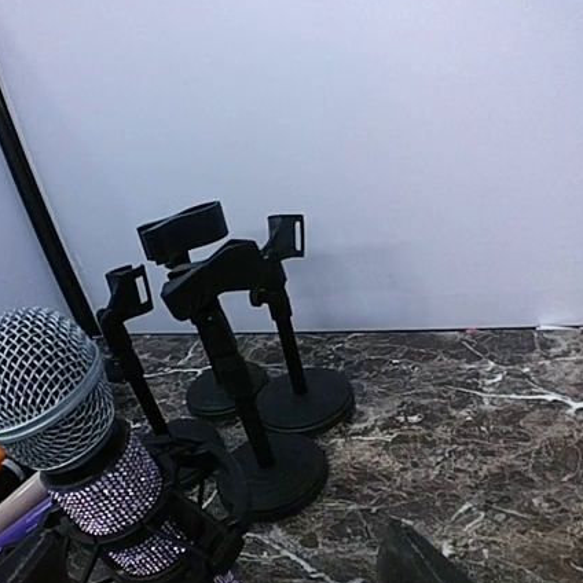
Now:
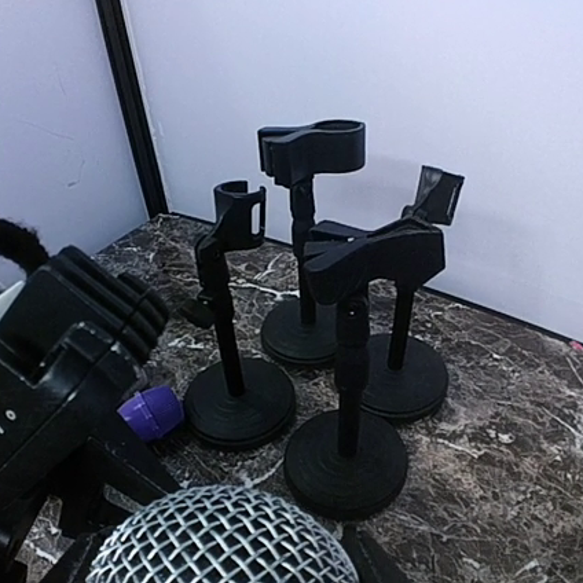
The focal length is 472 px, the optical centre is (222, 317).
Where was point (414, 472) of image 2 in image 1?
[335, 467]
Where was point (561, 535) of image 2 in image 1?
[488, 476]
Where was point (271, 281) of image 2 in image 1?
[192, 362]
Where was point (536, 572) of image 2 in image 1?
[472, 512]
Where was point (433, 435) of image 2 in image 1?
[347, 435]
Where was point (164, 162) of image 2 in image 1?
[88, 290]
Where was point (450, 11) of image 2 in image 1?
[273, 93]
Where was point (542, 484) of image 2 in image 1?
[458, 442]
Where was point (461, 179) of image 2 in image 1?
[300, 217]
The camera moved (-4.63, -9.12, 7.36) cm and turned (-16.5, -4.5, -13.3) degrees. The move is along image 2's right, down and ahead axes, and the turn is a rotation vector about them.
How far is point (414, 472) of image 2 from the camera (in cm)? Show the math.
In image 1: (335, 467)
Lens distortion: too large to triangulate
Depth ≈ 37.1 cm
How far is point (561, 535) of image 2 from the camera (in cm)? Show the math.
In image 1: (488, 476)
Lens distortion: too large to triangulate
Depth ≈ 28.9 cm
